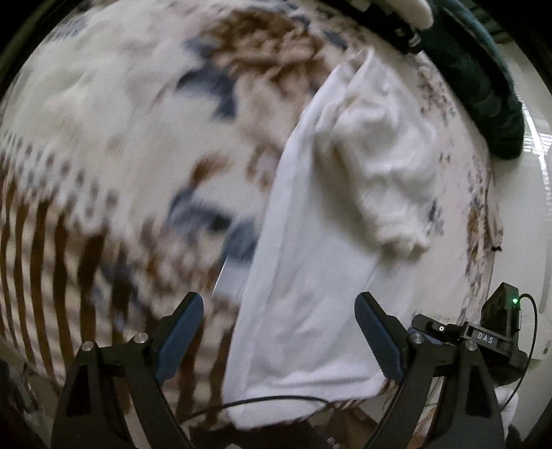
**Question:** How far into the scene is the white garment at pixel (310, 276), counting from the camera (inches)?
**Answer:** about 6.6 inches

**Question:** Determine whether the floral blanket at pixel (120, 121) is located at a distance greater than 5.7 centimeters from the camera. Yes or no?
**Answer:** yes

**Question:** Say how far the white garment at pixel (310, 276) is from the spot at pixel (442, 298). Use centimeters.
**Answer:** about 29.5 centimeters

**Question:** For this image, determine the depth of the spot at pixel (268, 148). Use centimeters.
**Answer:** about 15.1 centimeters

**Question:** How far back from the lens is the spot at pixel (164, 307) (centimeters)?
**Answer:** about 12.3 centimeters

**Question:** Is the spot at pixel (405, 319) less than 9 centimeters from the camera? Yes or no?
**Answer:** no

